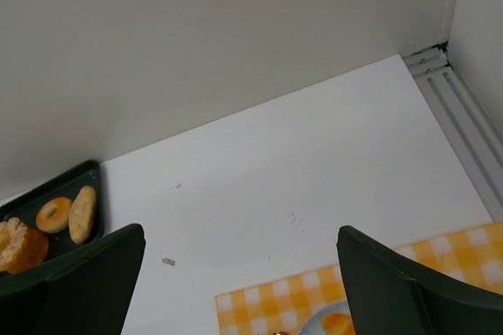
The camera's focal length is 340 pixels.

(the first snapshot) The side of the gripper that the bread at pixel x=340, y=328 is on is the right.
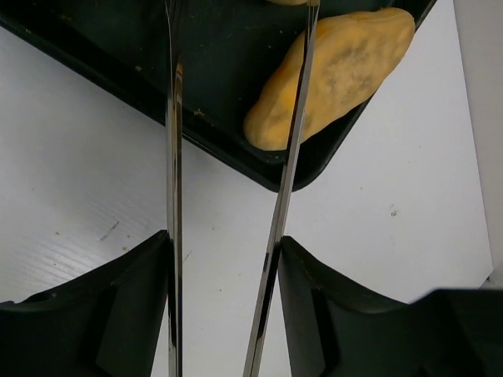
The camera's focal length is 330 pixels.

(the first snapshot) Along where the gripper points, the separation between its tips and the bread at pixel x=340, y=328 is 2.9 inches.
